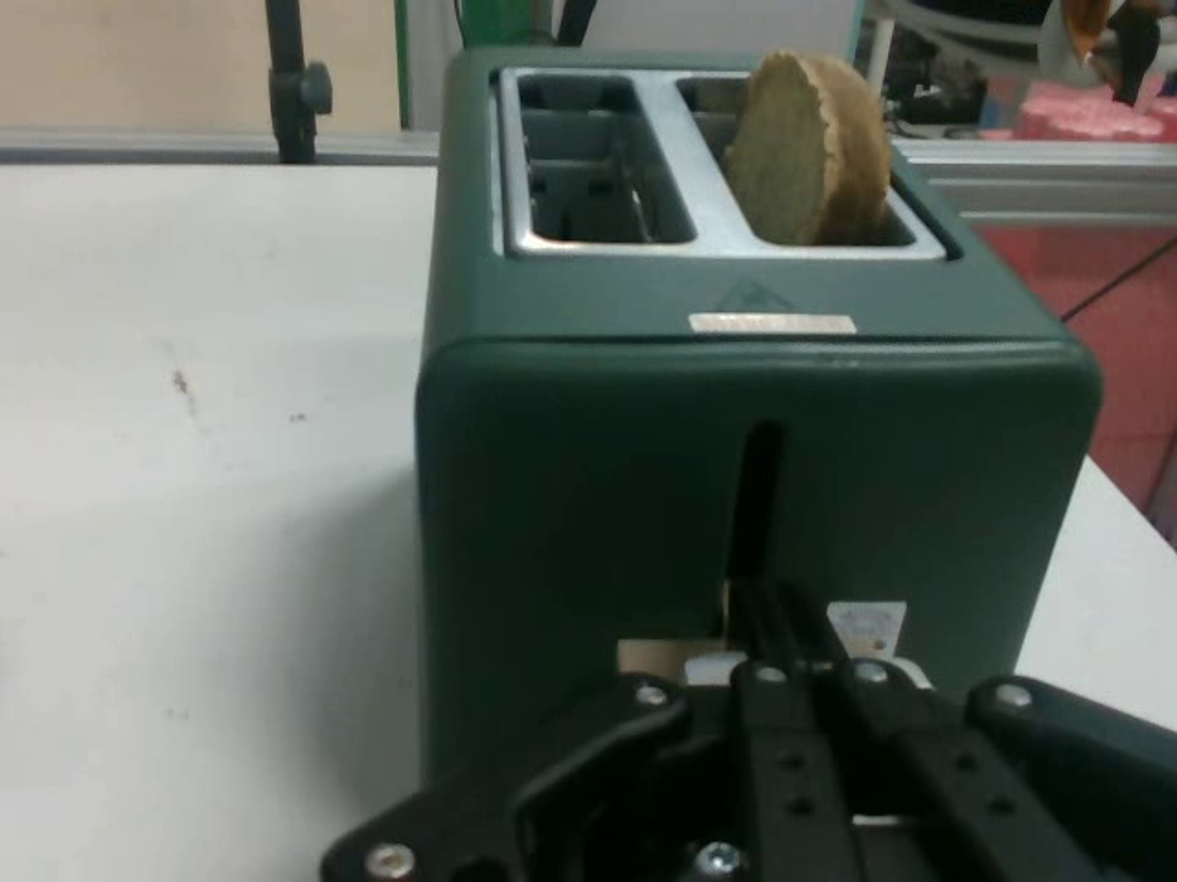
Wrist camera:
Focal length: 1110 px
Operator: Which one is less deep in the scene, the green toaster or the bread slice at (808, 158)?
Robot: the green toaster
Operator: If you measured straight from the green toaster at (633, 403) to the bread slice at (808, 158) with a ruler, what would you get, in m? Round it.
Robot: 0.10 m
